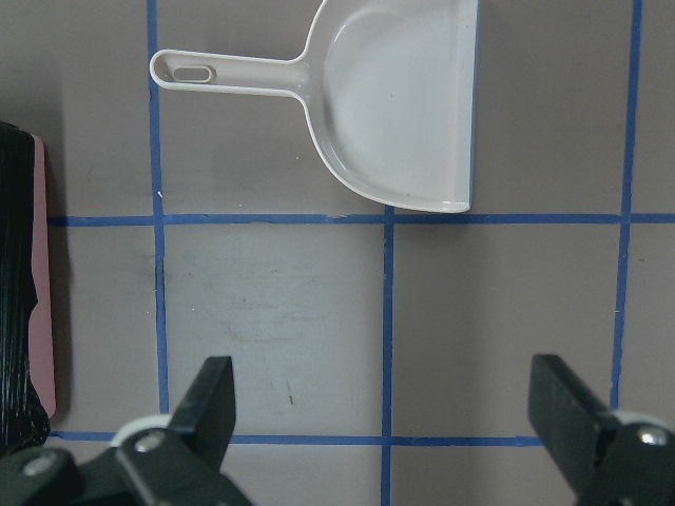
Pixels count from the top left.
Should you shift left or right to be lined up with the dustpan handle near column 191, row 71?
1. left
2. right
1.

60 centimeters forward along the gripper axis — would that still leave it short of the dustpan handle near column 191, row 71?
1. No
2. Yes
1.

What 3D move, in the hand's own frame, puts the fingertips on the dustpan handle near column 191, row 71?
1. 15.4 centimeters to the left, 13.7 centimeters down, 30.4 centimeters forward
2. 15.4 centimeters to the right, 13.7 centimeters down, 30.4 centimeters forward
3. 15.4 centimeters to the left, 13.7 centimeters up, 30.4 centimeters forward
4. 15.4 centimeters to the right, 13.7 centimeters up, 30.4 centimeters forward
3.

